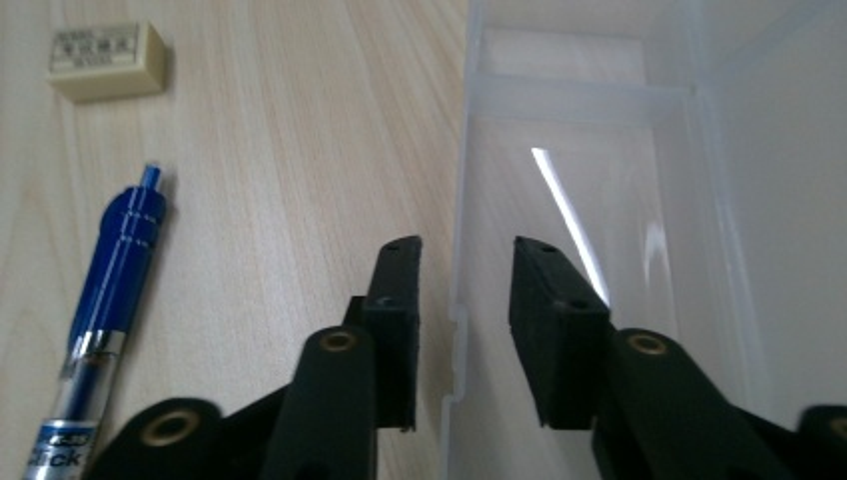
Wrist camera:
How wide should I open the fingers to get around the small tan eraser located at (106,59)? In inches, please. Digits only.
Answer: 0.9
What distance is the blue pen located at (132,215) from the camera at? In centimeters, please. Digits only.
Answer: 12.7
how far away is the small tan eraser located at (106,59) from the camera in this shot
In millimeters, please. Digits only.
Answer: 144
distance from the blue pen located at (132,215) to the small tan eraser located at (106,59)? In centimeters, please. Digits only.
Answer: 5.9
